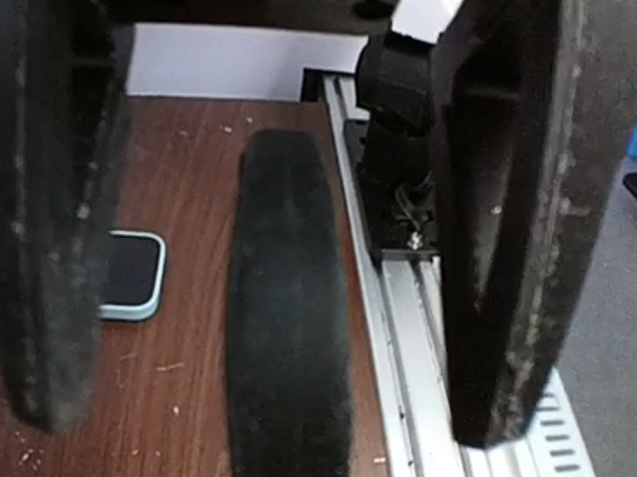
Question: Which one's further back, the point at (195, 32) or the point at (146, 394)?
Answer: the point at (195, 32)

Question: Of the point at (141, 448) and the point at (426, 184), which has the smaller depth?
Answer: the point at (141, 448)

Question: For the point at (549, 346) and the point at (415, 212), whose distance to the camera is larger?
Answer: the point at (415, 212)

